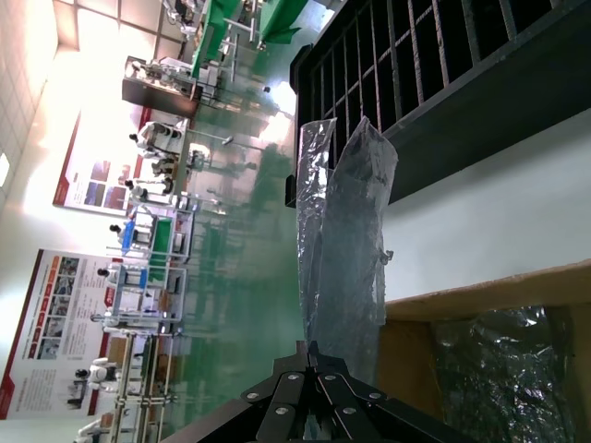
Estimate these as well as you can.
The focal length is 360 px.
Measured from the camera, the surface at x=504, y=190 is 44.9 cm away.
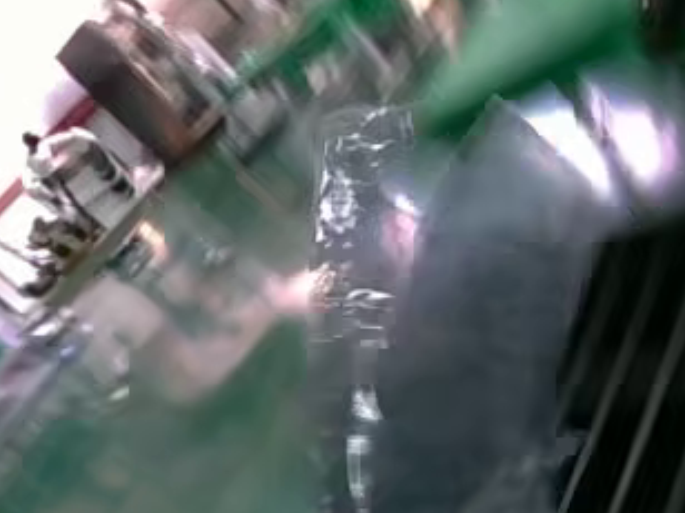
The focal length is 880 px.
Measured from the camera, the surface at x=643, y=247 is 68.6 cm away.
